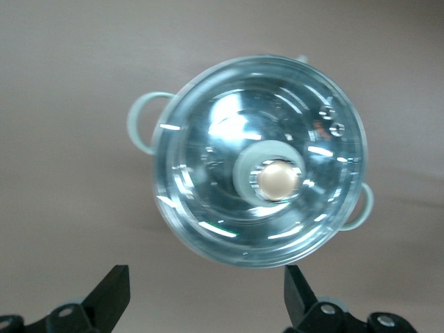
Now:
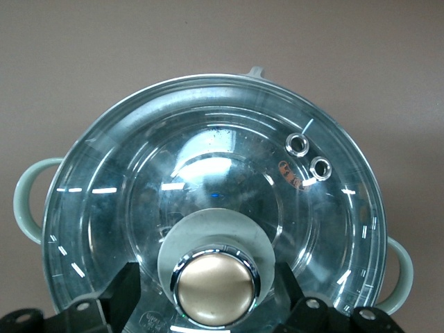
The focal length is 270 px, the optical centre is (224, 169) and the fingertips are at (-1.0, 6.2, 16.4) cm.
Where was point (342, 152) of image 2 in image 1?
[351, 122]
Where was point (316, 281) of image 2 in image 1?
[317, 193]
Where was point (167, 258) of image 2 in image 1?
[247, 164]
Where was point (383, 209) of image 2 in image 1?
[366, 162]
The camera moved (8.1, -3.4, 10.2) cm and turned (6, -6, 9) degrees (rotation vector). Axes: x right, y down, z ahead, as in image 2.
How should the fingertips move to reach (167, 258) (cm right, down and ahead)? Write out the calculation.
Same point in image 1: (247, 164)
Lens distortion: small
Without the rotation = (247, 164) rotated by (-6, 6, -9) degrees = (277, 187)
Shift in x = 277 − 167 = 110 px
Pixels from centre = 277 − 224 = 53 px
Depth = (focal length × move right − pixels from centre × move ahead) ÷ shift = (270 × 8.1 − 53 × 10.2) ÷ 110 = (2187 − 540.6) ÷ 110 = 1646.4 ÷ 110 = 15.0 cm
Right of the camera = (x − centre x) × depth ÷ focal length = (167 − 224) × 15.0 ÷ 270 = -3.2 cm
Down from the camera = (y − centre y) × depth ÷ focal length = (258 − 169) × 15.0 ÷ 270 = 4.9 cm
From the fingertips = (right, down, depth) − fingertips = (-3.2, 4.9, 15.0) − (-1.0, 6.2, 16.4) = (-2.2, -1.3, -1.4) cm
Would closing now pinch that exact spot? maybe
